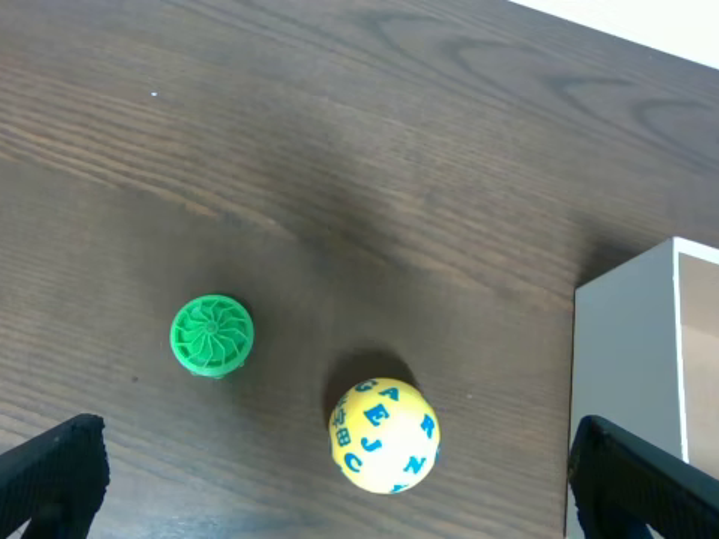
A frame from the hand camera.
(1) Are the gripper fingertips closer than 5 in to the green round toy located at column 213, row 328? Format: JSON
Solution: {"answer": false}
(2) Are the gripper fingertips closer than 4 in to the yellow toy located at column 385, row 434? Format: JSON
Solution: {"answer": false}
